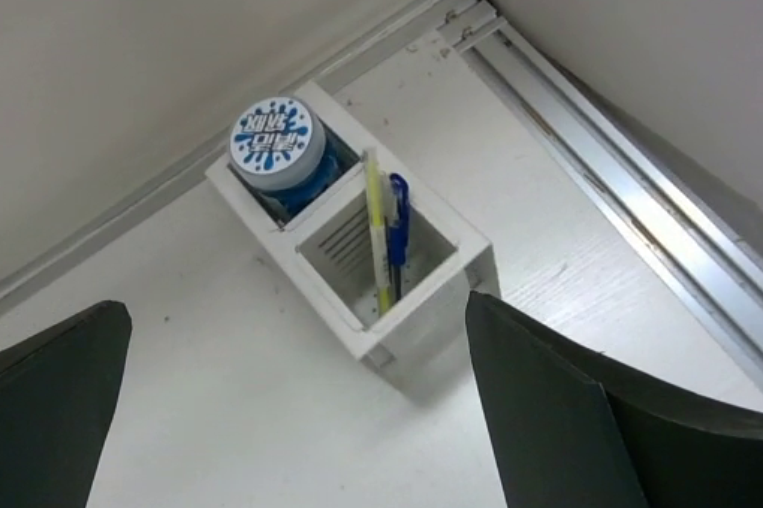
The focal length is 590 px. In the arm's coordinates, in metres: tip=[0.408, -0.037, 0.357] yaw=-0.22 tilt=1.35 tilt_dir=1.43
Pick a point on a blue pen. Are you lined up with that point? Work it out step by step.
Blue pen: at (398, 232)
Spot straight below the gripper: (467, 451)
Offset right in the picture ~ -0.013 m
Offset up in the picture ~ 0.120 m
Picture right, in the arm's axes = (cos(yaw), sin(yaw)) = (cos(-0.22), sin(-0.22)) = (0.976, -0.218)
Picture up, in the arm's axes = (-sin(yaw), cos(yaw)) = (0.218, 0.976)
Move = offset right * picture right + offset up * picture up = -0.013 * (0.976, -0.218) + 0.120 * (0.218, 0.976) = (0.013, 0.120) m
New position = tip + move = (0.408, -0.037) + (0.013, 0.120) = (0.421, 0.083) m
Distance to move = sqrt(0.013**2 + 0.120**2) = 0.121 m
Lined up (within 0.02 m)? 0.121 >= 0.02, so no
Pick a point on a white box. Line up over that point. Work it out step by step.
White box: at (322, 250)
Spot straight below the gripper: (467, 451)
Offset right in the picture ~ -0.067 m
Offset up in the picture ~ 0.121 m
Picture right, in the arm's axes = (cos(yaw), sin(yaw)) = (cos(-0.22), sin(-0.22)) = (0.976, -0.218)
Picture up, in the arm's axes = (-sin(yaw), cos(yaw)) = (0.218, 0.976)
Move = offset right * picture right + offset up * picture up = -0.067 * (0.976, -0.218) + 0.121 * (0.218, 0.976) = (-0.039, 0.133) m
New position = tip + move = (0.408, -0.037) + (-0.039, 0.133) = (0.369, 0.096) m
Distance to move = sqrt((-0.039)**2 + 0.133**2) = 0.139 m
Already lined up (within 0.02 m)? 0.139 >= 0.02, so no
